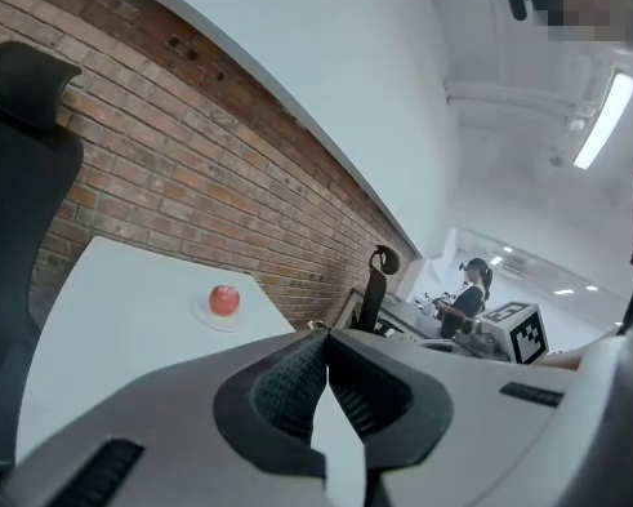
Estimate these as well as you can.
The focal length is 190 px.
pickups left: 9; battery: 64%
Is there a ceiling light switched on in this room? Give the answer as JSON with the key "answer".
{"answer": "yes"}
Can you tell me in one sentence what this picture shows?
A gripper's dark jaws are in the foreground of a tilted indoor view, with a round red object on a small plate on a white table, a brick wall, and a person in the background.
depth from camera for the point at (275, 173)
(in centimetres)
77.6 cm
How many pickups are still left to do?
9 pickups
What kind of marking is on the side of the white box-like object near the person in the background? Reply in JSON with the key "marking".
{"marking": "black and white square marker pattern"}
